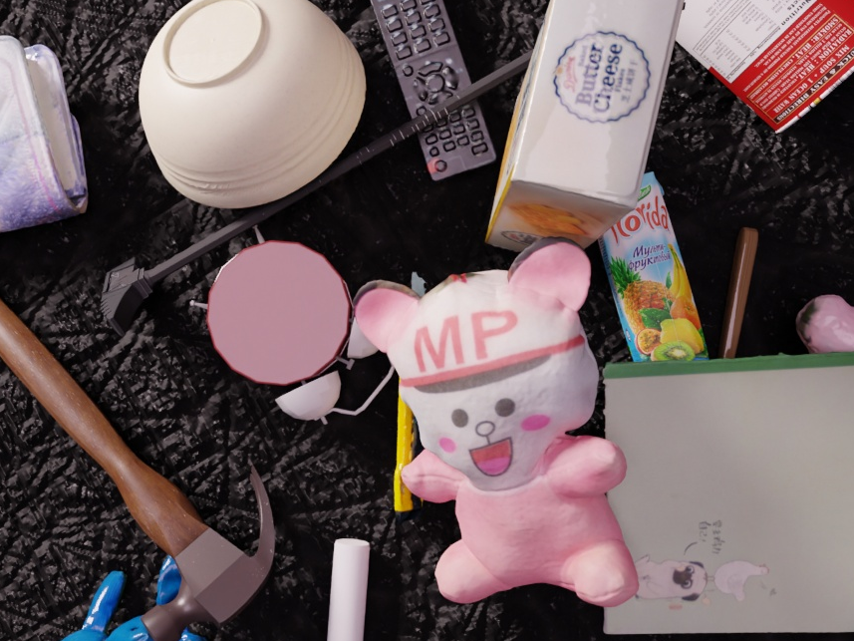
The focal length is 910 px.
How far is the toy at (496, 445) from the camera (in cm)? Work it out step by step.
Opposite edges: (525, 249), (616, 606)
Actual size ≈ 21.4 cm
Size in pixels = sqrt((616 - 525)^2 + (606 - 249)^2) = 368 px
Depth = focal length * actual size / size in pixels = 910 * 21.4 / 368 = 52.9 cm
